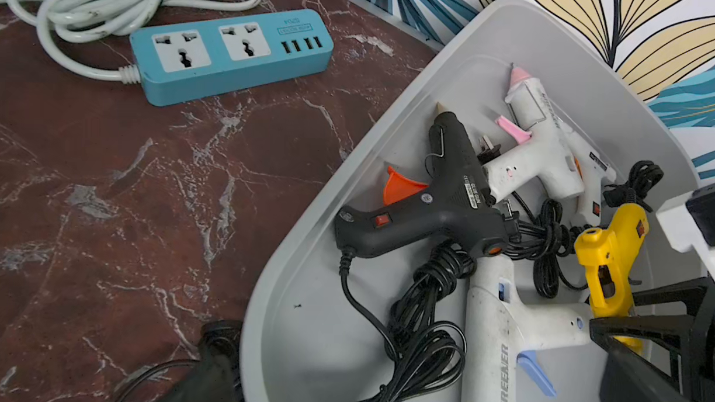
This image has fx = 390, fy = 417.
Between the black glue gun at x=454, y=208 and the blue power strip at x=208, y=58, which has the larger pixel column number, counting from the image's left edge: the blue power strip at x=208, y=58 or the black glue gun at x=454, y=208? the black glue gun
To avoid crossing, the arm entering from the image's right edge should take which object, the black glue gun at x=454, y=208 or the blue power strip at x=208, y=58? the black glue gun
If the photo were read like a map with north at the top, which of the black glue gun at x=454, y=208 or the blue power strip at x=208, y=58 would be further north? the blue power strip
Does dragging the blue trigger at x=528, y=360 leftward take it away from the middle of the image? no
